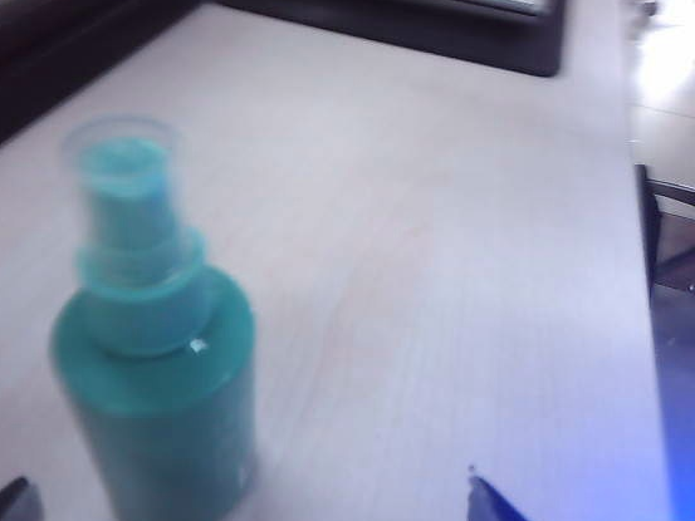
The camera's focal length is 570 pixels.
How far is the sprayer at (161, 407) in front of your fingers, counting only the direction they point, in m? Answer in JSON.
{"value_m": 0.022}
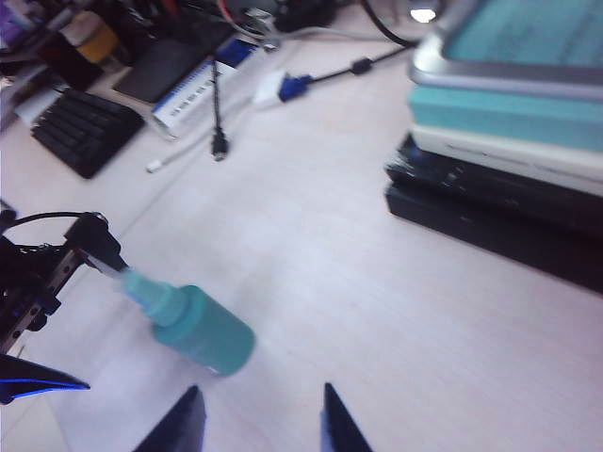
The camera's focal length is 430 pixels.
How far is the sprayer at (197, 330) in front of your fingers, counting only the direction they point, in m? Answer in JSON.
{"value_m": 0.148}
